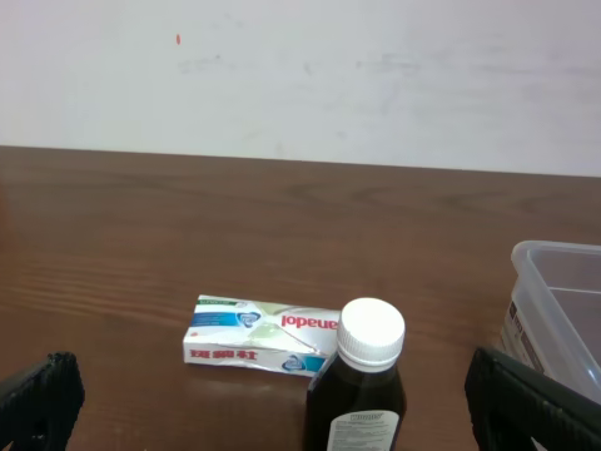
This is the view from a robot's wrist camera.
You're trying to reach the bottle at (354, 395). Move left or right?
I'm going with right.
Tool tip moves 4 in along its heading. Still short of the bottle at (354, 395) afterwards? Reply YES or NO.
NO
